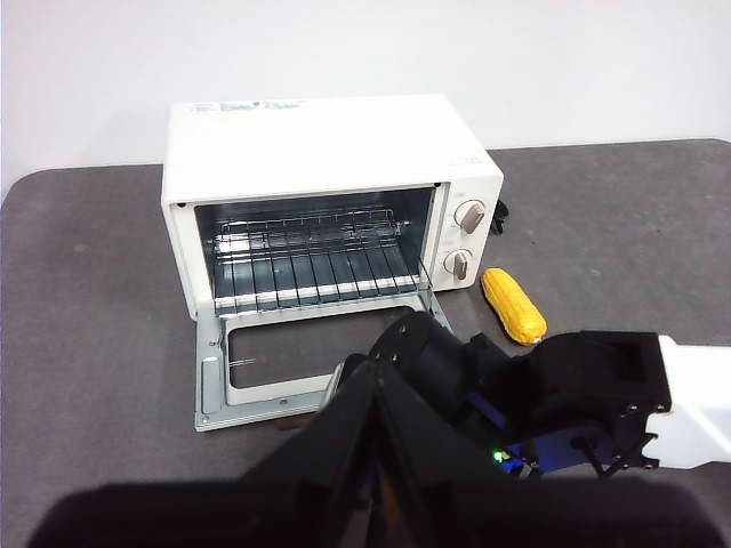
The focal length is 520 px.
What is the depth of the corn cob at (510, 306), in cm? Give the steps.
Actual size: about 4.6 cm
Endpoints: (497, 316), (527, 295)
Size in the image = sqrt((527 - 497)^2 + (316 - 295)^2) = 37 px
Distance = focal length * actual size / size in the image = 520 * 4.6 / 37 = 64.6 cm
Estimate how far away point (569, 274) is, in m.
0.762
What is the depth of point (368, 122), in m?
0.632
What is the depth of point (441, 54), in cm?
87.7
